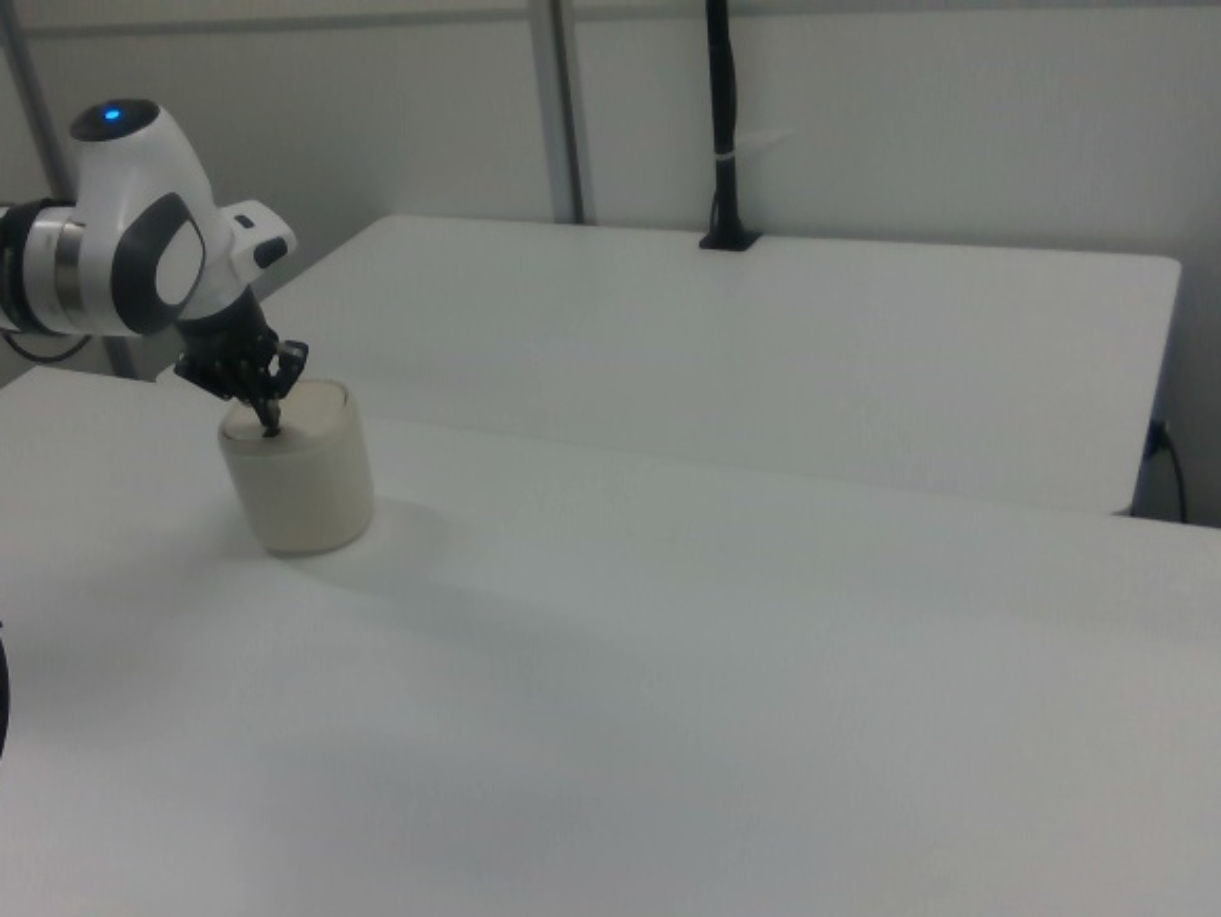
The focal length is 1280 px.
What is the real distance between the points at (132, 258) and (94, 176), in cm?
7.3
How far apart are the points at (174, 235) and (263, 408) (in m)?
0.290
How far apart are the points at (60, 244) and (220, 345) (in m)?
0.201
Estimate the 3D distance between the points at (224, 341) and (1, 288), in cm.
20.7
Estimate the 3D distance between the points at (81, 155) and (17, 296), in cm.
11.6
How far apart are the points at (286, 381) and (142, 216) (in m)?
0.265
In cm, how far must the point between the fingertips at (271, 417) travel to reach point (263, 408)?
2.8
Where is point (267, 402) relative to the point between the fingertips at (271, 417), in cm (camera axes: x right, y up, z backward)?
0.2, 1.2, 2.9
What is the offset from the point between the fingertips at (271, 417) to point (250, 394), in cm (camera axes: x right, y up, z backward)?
-1.1, 1.9, 4.3
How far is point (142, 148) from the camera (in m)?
0.961
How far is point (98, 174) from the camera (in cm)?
95.5
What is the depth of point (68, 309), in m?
0.960
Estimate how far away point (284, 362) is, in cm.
118.2
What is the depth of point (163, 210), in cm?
97.3
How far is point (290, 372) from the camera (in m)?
1.186
